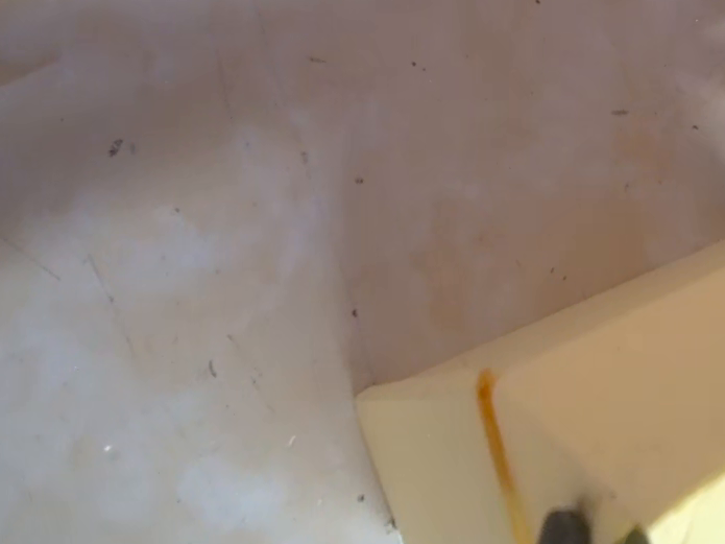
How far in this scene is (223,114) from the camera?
0.20 m

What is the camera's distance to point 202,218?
0.667 ft

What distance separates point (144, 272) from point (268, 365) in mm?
37

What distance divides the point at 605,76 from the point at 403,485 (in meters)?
0.14

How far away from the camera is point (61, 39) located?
19.5cm

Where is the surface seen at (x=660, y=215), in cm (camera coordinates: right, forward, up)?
(10.5, 23.5, 1.7)

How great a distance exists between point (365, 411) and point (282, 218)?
2.10 inches

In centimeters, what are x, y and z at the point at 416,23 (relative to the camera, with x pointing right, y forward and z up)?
(1.6, 21.4, 7.1)

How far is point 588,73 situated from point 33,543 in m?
0.19

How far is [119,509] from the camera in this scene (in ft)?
0.66

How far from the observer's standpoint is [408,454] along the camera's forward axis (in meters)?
0.18

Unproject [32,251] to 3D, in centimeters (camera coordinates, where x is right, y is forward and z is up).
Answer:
(-7.1, 19.6, 0.7)

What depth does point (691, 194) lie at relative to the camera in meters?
0.24

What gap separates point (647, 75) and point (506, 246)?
3.15 inches

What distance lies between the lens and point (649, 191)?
0.23 meters

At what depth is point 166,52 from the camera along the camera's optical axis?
0.20 m

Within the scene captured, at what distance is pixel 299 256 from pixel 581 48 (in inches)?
4.37

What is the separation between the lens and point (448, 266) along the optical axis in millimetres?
218
